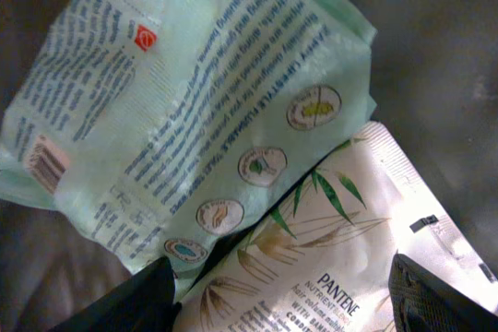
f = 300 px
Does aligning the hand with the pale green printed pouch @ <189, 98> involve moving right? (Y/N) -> N.
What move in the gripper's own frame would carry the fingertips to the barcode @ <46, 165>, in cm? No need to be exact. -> 7 centimeters to the left, then 3 centimeters up, then 1 centimeter forward.
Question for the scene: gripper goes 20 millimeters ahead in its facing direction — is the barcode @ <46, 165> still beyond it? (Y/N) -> N.
